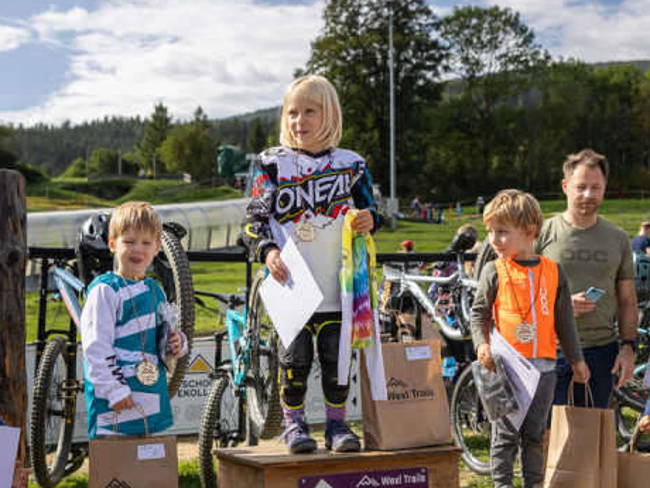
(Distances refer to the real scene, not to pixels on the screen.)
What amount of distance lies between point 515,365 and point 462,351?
13.0 feet

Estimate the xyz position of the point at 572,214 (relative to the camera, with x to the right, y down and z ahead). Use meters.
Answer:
(1.35, -0.16, 4.84)

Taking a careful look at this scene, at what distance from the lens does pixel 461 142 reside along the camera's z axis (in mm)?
65871

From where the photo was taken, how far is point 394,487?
11.2 feet

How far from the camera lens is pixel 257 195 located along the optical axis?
3760mm

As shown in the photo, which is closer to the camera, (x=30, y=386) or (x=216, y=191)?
(x=30, y=386)

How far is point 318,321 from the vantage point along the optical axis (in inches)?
146

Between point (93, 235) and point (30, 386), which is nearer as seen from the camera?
point (93, 235)

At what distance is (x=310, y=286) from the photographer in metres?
3.57

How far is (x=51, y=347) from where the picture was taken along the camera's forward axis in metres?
5.09

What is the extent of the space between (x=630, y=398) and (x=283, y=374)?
421 centimetres

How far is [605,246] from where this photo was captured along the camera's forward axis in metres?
4.80

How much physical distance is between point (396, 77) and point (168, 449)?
53983 millimetres

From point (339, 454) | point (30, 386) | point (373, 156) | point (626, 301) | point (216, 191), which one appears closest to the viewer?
point (339, 454)

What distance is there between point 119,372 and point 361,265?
1105mm

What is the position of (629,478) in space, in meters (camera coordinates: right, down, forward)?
(1.38, 1.06, 3.95)

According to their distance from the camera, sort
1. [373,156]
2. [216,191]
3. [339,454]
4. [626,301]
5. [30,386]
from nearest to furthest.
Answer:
[339,454], [626,301], [30,386], [373,156], [216,191]

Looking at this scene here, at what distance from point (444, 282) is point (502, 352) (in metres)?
3.84

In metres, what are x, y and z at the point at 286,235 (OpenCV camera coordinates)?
(-0.17, -0.03, 3.70)

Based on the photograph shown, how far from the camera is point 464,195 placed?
64.4 metres

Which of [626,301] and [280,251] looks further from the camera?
[626,301]

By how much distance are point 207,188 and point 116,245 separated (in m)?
69.1

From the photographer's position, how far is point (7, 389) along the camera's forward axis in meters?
4.37
